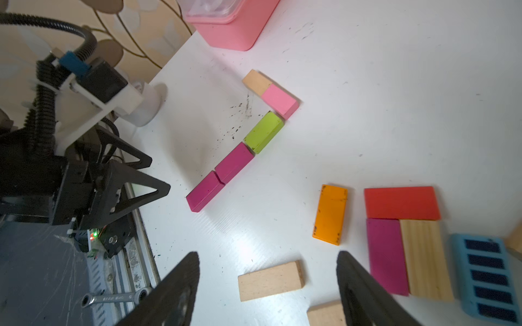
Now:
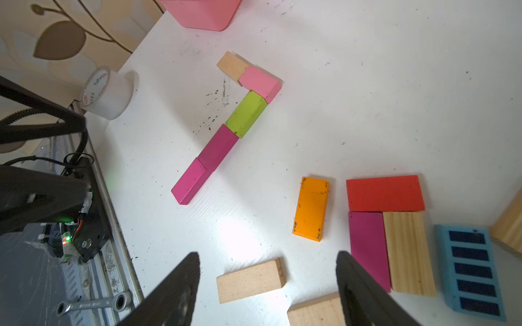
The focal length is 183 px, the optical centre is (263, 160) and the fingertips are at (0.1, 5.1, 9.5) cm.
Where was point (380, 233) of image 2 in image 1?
[397, 239]
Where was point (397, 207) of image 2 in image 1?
[413, 216]
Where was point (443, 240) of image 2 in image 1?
[459, 248]
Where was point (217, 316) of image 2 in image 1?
[237, 314]
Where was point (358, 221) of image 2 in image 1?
[376, 228]
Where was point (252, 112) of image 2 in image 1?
[270, 131]
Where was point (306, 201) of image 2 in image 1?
[326, 207]
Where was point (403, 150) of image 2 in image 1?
[418, 163]
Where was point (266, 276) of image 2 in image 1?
[287, 277]
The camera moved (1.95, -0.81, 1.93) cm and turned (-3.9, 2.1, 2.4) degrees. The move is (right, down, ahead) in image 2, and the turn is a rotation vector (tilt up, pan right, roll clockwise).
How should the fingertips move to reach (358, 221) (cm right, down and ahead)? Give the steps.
Same point in image 1: (376, 228)
Lens distortion: small, but non-square pixels can throw off triangulation
Depth ≈ 17.1 cm
Right of the camera ≈ 8.9 cm
Down from the camera ≈ 5.3 cm
From the fingertips = (right, down, depth) - fingertips = (8.9, 5.3, 17.1) - (0.1, 5.1, 9.5) = (8.8, 0.2, 7.6) cm
Would closing now pinch that exact spot? no
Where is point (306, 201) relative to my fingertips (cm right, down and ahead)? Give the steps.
Same point in image 1: (326, 207)
Lens distortion: small, but non-square pixels can throw off triangulation
Depth ≈ 19.2 cm
Right of the camera ≈ 4.5 cm
Down from the camera ≈ 4.0 cm
From the fingertips = (right, down, depth) - fingertips = (4.5, 4.0, 19.2) - (0.1, 5.1, 9.5) = (4.4, -1.1, 9.7) cm
Would closing now pinch that exact spot? no
